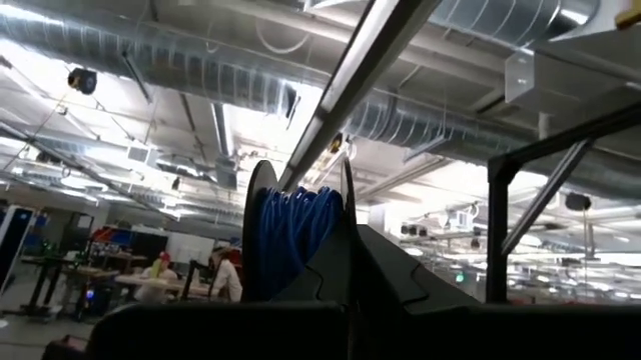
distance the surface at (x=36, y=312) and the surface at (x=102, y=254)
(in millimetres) 1048 millimetres
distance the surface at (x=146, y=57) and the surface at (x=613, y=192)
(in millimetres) 4274 millimetres
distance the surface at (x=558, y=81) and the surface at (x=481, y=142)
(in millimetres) 1255 millimetres
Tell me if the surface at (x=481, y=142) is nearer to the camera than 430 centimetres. yep
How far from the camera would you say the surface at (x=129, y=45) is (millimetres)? 2236 millimetres
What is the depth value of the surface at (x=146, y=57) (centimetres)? 228.3 centimetres
